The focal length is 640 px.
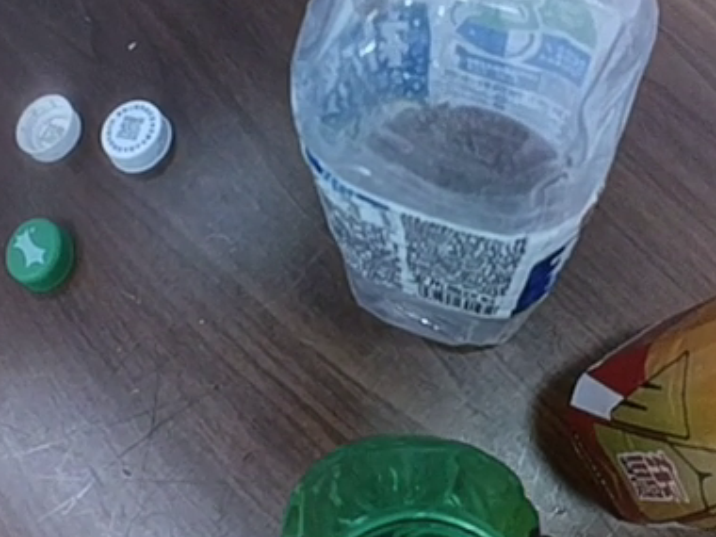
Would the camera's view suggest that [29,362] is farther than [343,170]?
Yes

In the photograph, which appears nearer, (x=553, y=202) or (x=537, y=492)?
(x=553, y=202)

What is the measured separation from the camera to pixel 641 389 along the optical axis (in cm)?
15.0

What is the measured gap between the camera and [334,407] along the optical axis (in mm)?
232

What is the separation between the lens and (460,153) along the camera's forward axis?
0.321 feet

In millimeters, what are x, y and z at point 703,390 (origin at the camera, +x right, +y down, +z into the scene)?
(69, 26, 115)

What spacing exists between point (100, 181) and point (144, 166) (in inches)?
0.91

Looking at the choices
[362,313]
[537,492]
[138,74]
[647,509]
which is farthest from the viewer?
[138,74]

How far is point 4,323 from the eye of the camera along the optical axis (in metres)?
0.254

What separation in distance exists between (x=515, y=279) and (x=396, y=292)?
5.3 cm

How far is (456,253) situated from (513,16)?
0.054 meters

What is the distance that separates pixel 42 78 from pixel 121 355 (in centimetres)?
15.4

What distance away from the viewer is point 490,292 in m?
0.147

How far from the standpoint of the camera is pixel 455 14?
0.083 m

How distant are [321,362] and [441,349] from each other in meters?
0.045

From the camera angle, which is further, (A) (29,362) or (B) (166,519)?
(A) (29,362)

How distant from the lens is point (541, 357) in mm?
231

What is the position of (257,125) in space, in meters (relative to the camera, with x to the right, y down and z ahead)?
(-0.044, -0.062, 0.271)

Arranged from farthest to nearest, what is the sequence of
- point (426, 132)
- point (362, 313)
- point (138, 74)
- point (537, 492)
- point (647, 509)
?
point (138, 74), point (362, 313), point (537, 492), point (647, 509), point (426, 132)

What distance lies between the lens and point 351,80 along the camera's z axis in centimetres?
10.2

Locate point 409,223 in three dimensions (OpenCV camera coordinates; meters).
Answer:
(0.010, -0.008, 0.118)

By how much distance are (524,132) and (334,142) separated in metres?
0.035

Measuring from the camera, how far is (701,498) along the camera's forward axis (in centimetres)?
12.9
